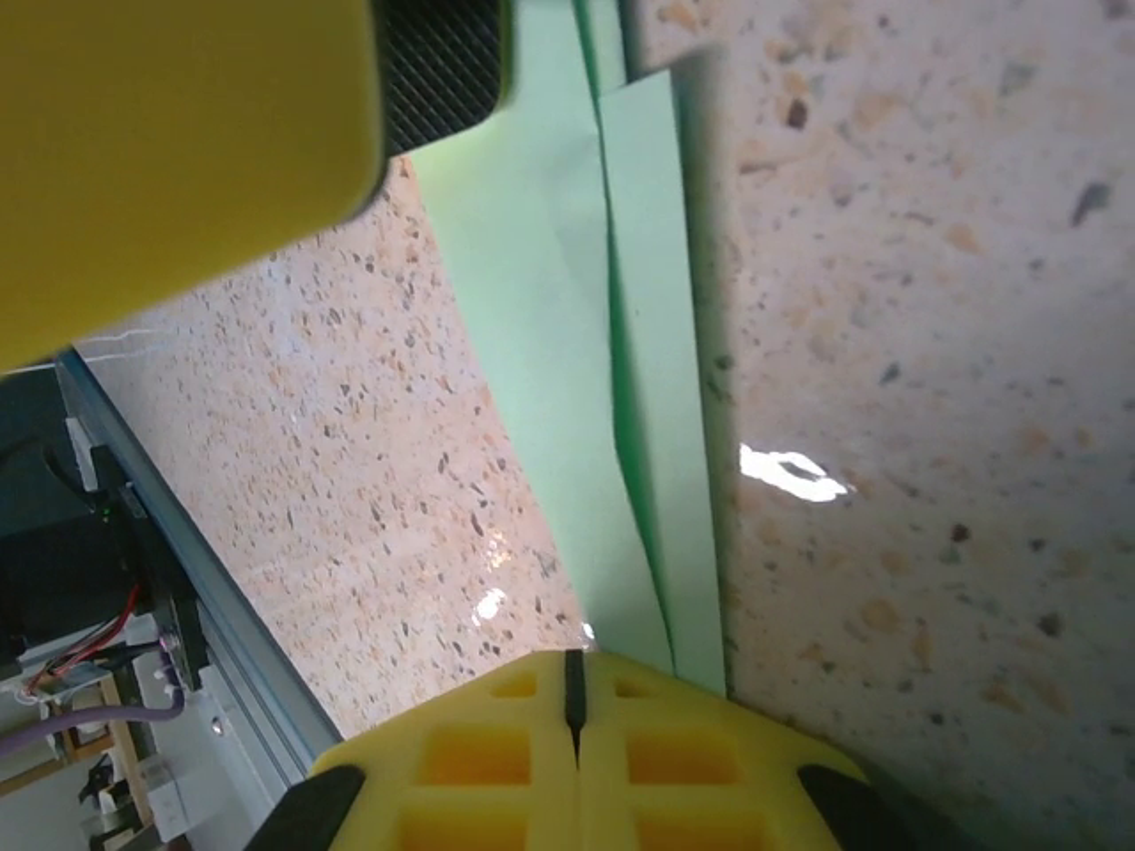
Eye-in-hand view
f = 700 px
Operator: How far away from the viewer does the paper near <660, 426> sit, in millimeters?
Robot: It's roughly 74 millimeters from the lens.
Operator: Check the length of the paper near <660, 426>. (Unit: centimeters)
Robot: Roughly 6 centimeters at its longest.
